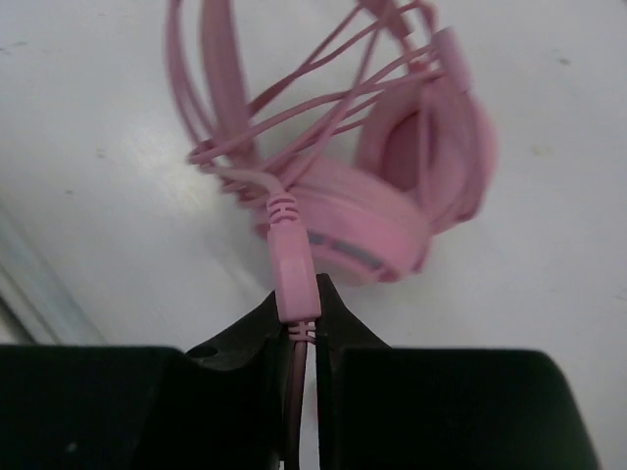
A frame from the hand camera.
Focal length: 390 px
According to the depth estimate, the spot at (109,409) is 3.0 cm from the camera.
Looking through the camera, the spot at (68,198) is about 30.9 cm away.
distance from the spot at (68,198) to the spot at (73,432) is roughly 34.0 cm
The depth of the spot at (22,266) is 29.2 cm.
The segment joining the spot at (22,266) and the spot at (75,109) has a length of 13.7 cm.
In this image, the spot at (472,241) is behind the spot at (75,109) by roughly 5.2 cm.
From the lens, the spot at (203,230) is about 32.6 cm away.
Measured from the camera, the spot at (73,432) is 2.9 cm away.
